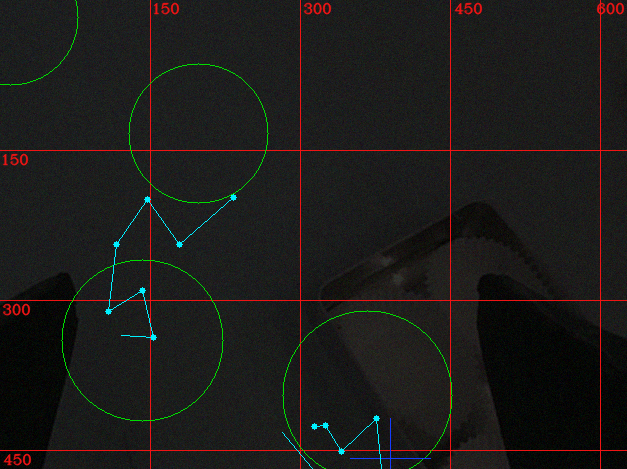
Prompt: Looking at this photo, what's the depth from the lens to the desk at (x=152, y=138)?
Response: About 18.2 inches.

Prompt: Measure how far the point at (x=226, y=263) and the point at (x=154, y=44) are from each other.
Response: About 7.4 inches.

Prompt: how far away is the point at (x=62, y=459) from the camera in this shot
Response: About 14.5 inches.

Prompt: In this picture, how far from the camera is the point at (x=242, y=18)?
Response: About 20.1 inches.

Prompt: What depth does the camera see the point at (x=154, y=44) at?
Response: About 19.7 inches.

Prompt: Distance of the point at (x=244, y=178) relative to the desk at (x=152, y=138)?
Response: About 2.8 inches.

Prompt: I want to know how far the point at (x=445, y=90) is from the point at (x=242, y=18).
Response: About 6.3 inches.

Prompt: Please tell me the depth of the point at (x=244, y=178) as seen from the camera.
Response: About 17.6 inches.

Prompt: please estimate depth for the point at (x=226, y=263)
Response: About 16.5 inches.

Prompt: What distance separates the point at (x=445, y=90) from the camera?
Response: About 18.8 inches.

